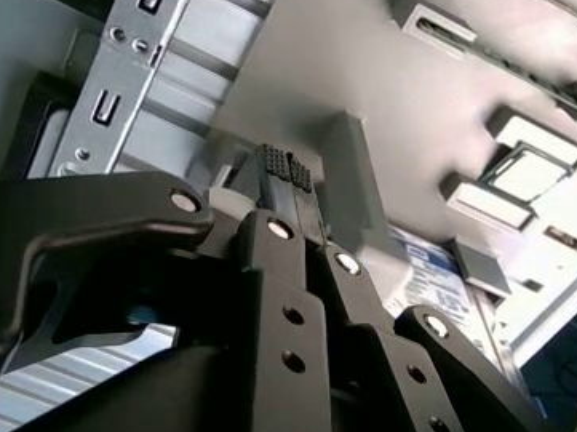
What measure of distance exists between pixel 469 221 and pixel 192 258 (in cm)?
32.7

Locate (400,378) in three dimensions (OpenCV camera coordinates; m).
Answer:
(0.016, 0.024, 0.094)

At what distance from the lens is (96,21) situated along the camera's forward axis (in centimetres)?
18.7

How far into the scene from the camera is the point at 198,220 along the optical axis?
0.11m

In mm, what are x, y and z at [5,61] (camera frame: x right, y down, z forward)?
(-89, -48, 192)

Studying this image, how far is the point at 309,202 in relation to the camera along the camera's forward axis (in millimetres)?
151

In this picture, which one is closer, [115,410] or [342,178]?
[115,410]

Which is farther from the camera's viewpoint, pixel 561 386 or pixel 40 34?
pixel 561 386

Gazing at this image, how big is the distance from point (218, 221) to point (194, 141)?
264 millimetres

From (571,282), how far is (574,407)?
4.725 ft

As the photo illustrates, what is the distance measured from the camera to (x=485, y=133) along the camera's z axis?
14.95 inches

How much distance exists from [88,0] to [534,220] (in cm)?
30.3

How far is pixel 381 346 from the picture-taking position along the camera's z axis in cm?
10.0

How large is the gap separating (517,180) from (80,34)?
28.3 cm

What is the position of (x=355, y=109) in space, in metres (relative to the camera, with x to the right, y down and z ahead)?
(0.038, -0.061, 0.369)

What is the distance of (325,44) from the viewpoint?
0.35m

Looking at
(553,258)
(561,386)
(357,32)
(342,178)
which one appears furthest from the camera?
(561,386)

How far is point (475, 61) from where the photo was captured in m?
0.36

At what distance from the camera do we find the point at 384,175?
0.39 metres

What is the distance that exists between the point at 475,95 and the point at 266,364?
31.8cm

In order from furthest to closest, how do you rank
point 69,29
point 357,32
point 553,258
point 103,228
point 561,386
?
point 561,386
point 553,258
point 357,32
point 69,29
point 103,228

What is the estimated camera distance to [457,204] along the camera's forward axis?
1.281 feet

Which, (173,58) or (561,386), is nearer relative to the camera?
(173,58)
